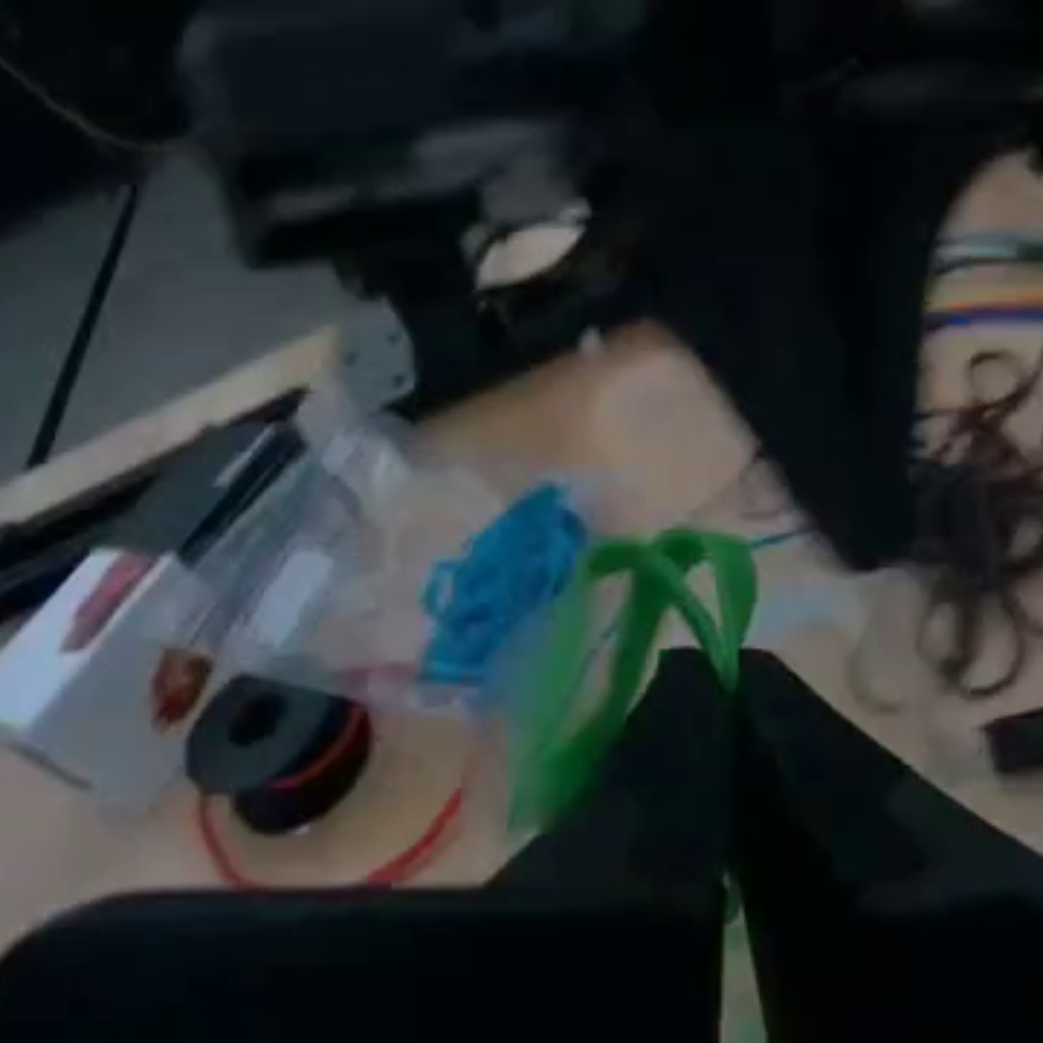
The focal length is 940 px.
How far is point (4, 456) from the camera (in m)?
2.566
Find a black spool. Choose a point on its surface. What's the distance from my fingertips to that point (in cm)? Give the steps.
Where the fingertips would meet: pixel (739, 693), depth ≈ 11.0 cm
Black spool: pixel (282, 737), depth ≈ 36.9 cm
Forward = object depth − fingertip depth = 36.9 − 11.0 = 25.9 cm
Right of the fingertips ≈ -15.6 cm
Down from the fingertips ≈ 6.3 cm
Distance = √(forward² + right² + down²) = √(25.9² + (-15.6)² + 6.3²) = 30.9 cm
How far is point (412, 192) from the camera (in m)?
0.141
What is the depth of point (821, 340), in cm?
15.2
